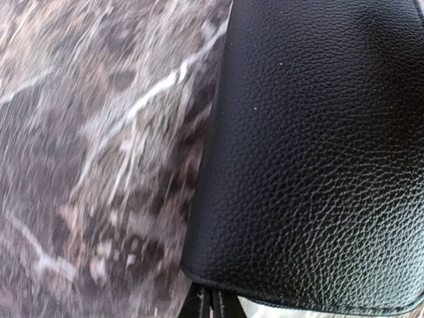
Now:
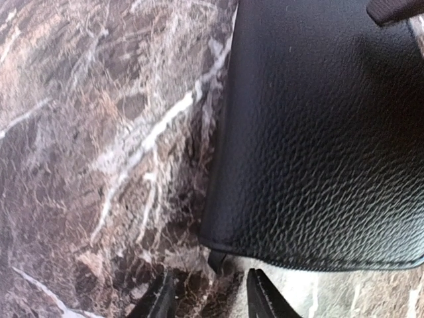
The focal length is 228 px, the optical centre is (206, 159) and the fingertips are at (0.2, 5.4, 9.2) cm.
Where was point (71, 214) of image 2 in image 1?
[57, 171]
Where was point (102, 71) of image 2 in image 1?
[101, 47]
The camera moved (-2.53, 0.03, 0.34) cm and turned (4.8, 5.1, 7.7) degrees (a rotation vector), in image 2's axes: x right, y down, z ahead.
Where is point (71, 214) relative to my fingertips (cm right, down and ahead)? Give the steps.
In image 1: (57, 171)
Lens distortion: too large to triangulate
Estimated depth ≈ 10.3 cm
Right of the camera ≈ -7.1 cm
Down from the camera ≈ 2.9 cm
Offset = (right, down, depth) − fingertips = (-7.1, 2.9, 10.3) − (0.2, 5.4, 9.2) = (-7.3, -2.5, 1.1) cm
If I closed now, would that point be between the fingertips? no
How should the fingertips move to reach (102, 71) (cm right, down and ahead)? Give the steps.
In image 1: (101, 47)
Lens distortion: too large to triangulate
Estimated depth ≈ 11.7 cm
Right of the camera ≈ -6.1 cm
Down from the camera ≈ -5.2 cm
Offset = (right, down, depth) − fingertips = (-6.1, -5.2, 11.7) − (0.2, 5.4, 9.2) = (-6.3, -10.6, 2.5) cm
If I closed now, would that point be between the fingertips? no
